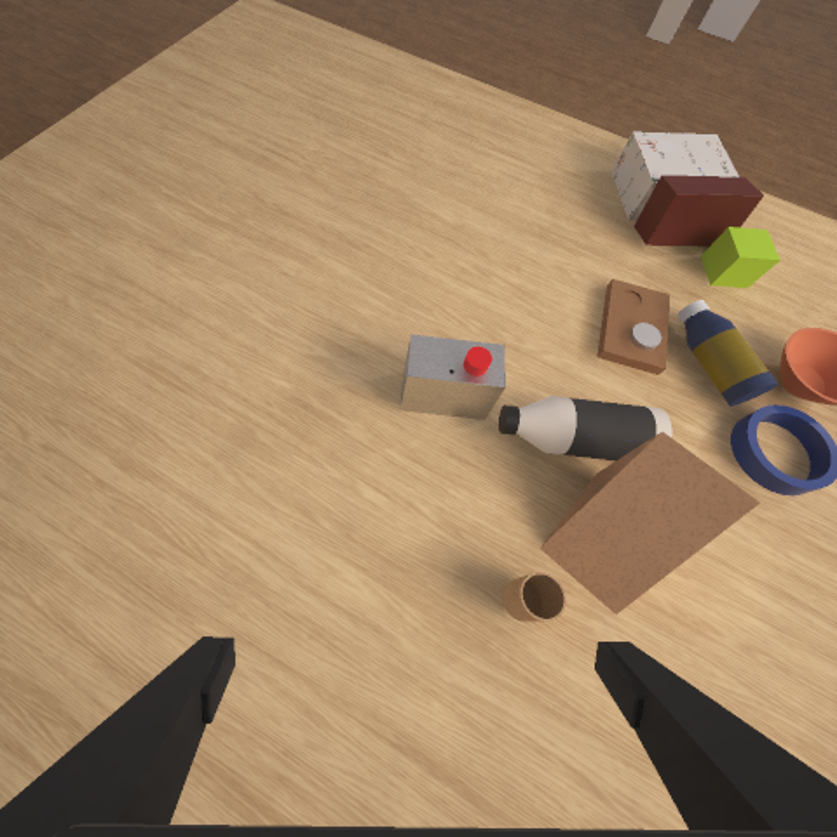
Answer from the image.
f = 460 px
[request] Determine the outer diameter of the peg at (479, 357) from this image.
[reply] Roughly 24 mm.
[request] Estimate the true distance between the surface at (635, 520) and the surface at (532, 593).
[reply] Roughly 113 mm.
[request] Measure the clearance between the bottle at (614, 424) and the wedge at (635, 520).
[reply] Roughly 6 mm.
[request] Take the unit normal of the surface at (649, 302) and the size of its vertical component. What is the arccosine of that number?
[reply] Roughly 2°.
